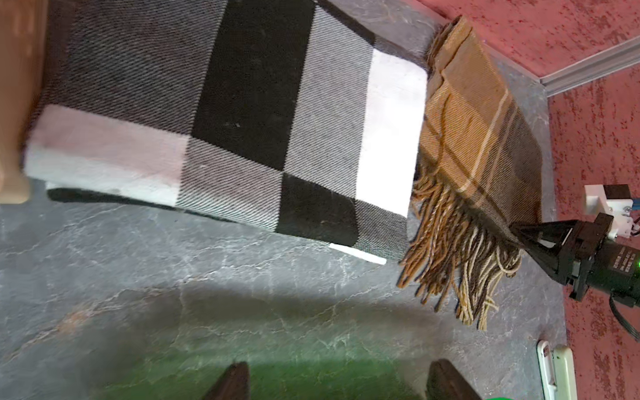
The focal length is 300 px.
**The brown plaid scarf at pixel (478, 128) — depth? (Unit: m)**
Its depth is about 0.401 meters.

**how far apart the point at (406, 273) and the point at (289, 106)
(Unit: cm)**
Straight line: 22.0 centimeters.

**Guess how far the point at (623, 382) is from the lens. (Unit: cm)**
49.6 centimeters from the camera.

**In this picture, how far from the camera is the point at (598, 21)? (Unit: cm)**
Depth: 46.8 centimeters.

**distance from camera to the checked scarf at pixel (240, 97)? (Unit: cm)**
24.9 centimeters from the camera.

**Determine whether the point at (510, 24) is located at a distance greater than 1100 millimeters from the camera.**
No

